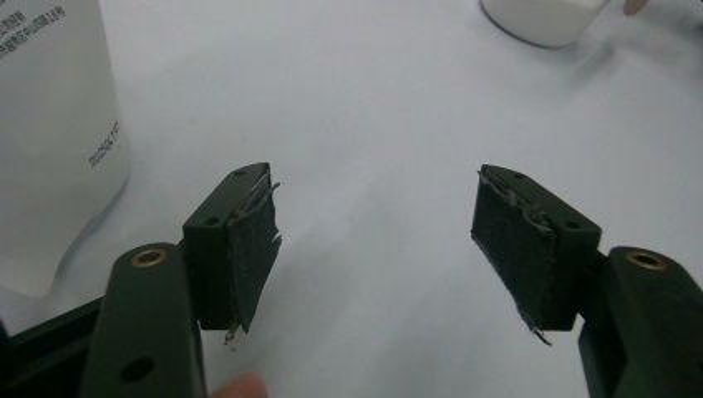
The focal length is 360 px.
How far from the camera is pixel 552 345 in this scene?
0.426 feet

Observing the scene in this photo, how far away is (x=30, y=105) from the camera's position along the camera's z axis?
8.6cm

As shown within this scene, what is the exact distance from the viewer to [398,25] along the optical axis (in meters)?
0.23

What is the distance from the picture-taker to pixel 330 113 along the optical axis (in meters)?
0.17

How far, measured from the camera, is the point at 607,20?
0.30 m

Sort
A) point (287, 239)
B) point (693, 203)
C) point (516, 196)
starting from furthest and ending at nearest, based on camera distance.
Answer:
point (693, 203), point (287, 239), point (516, 196)

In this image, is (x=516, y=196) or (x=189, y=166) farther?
(x=189, y=166)

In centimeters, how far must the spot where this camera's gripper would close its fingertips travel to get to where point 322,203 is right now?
3.8

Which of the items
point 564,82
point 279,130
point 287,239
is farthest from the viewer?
point 564,82

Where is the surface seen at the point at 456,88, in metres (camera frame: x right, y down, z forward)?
(0.060, -0.063, 0.205)

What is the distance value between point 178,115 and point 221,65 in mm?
38

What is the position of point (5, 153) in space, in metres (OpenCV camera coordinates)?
(-0.079, -0.011, 0.082)

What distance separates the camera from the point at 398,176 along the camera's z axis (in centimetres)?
16.0

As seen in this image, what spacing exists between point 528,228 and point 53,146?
0.12 m

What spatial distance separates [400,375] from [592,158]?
0.16 meters

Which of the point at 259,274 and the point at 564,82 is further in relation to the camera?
the point at 564,82

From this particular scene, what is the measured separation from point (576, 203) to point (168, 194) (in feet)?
0.60

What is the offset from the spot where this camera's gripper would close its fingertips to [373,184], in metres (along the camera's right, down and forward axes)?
(0.000, -0.008, 0.042)

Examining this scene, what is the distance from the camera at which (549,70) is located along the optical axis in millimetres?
239

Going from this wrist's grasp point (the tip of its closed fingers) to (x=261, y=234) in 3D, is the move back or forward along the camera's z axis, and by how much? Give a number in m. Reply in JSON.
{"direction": "back", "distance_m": 0.022}

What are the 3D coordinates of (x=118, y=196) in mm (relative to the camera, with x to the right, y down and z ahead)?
(-83, -1, 127)

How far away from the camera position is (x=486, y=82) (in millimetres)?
215

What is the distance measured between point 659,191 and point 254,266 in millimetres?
221

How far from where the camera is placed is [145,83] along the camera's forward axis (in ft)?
0.52

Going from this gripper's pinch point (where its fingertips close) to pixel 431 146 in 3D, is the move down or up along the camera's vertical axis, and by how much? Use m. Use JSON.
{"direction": "up", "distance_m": 0.027}

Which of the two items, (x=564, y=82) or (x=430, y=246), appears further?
(x=564, y=82)

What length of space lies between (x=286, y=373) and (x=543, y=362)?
9.0 centimetres
